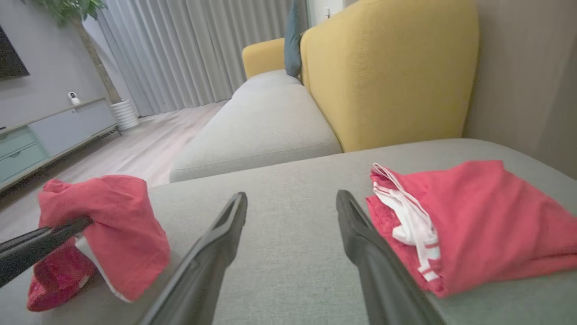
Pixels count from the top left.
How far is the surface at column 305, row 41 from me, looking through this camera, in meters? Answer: 1.419 meters
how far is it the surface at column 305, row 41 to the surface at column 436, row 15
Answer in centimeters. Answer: 114.0 centimeters
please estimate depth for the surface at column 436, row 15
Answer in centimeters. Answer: 44.4 centimeters
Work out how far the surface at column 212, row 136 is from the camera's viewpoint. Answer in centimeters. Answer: 79.2 centimeters
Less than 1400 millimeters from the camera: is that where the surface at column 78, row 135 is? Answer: no
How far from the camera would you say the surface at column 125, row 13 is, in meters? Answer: 3.010 meters
